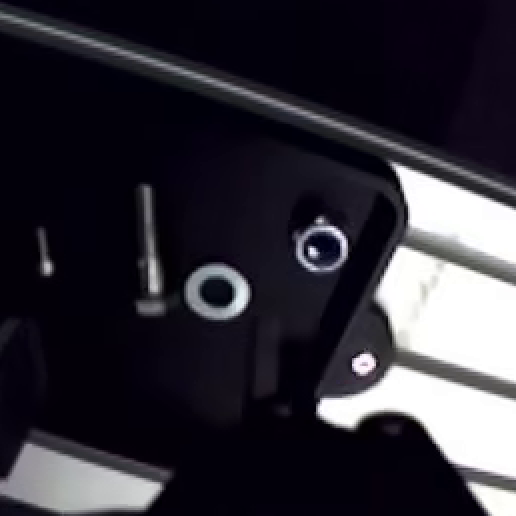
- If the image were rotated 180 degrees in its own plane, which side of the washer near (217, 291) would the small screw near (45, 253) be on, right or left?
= right
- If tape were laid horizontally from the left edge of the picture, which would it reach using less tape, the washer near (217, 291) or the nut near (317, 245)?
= the washer
